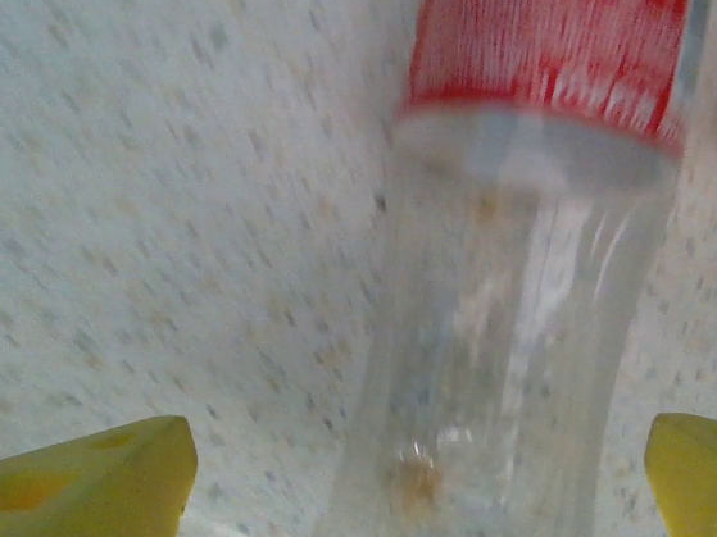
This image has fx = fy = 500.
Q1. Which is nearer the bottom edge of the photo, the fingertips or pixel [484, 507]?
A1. pixel [484, 507]

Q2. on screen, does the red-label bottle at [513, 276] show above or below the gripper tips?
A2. above

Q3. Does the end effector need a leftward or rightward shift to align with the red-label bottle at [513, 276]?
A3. right

